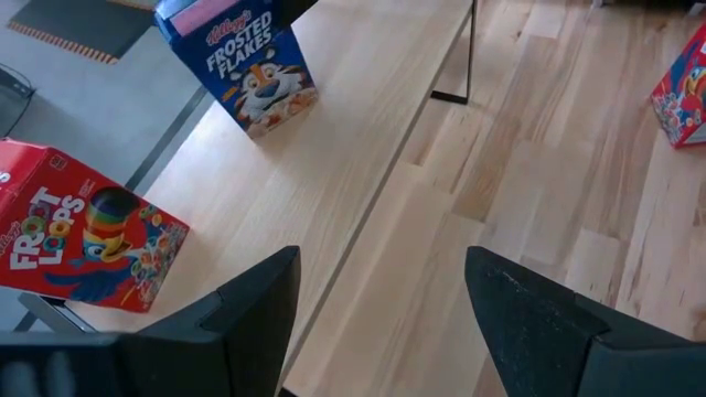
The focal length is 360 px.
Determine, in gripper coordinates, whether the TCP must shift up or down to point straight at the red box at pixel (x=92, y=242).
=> down
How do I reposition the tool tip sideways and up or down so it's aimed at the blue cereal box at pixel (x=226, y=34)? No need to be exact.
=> 10cm left / 8cm up
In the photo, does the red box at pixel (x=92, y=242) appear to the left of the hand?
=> yep
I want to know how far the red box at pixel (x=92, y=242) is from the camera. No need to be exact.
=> around 22cm
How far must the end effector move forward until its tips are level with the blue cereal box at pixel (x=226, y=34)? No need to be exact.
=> around 16cm
